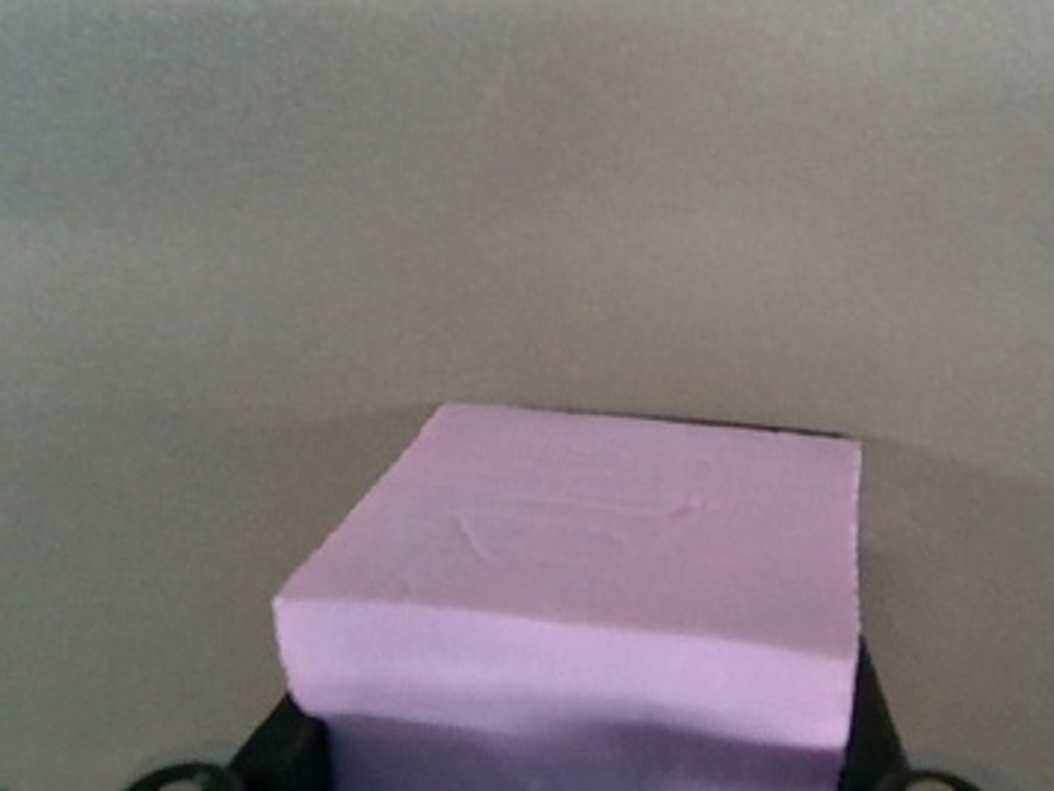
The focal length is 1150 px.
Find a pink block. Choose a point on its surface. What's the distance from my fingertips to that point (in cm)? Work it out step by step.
Where the fingertips would meet: pixel (597, 719), depth: about 16.4 cm
Pink block: pixel (572, 641), depth: about 11.6 cm
Ahead = object depth - fingertip depth = 11.6 - 16.4 = -4.8 cm
Right of the fingertips: about 0.1 cm
Down from the fingertips: about -2.6 cm
Straight-line distance = sqrt(ahead^2 + right^2 + down^2) = sqrt((-4.8)^2 + 0.1^2 + (-2.6)^2) = 5.5 cm
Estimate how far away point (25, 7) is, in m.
0.16
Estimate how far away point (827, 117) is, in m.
0.16
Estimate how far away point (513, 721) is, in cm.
11.9
